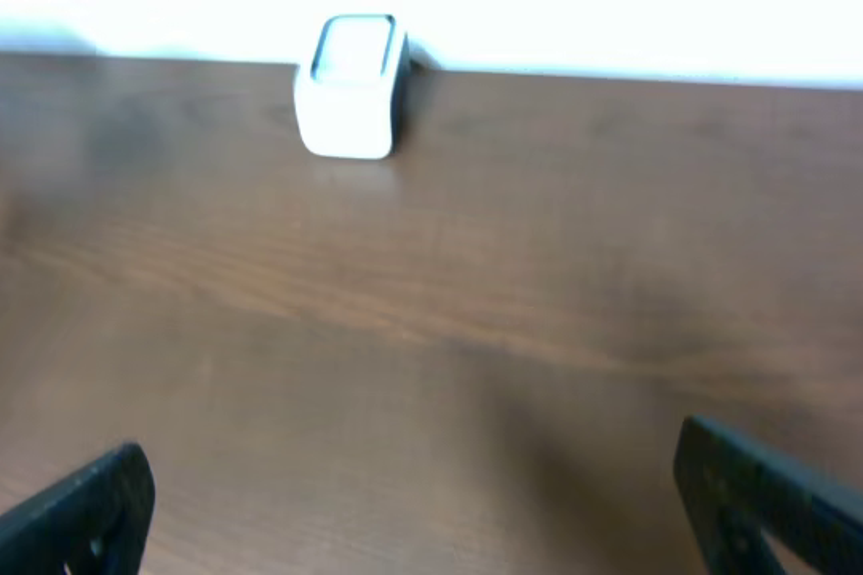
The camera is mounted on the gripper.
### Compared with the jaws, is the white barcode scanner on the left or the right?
Left, as far as I can tell.

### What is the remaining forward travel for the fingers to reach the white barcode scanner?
About 16.2 inches.

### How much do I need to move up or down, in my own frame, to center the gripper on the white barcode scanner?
1.9 inches up in the tool frame.

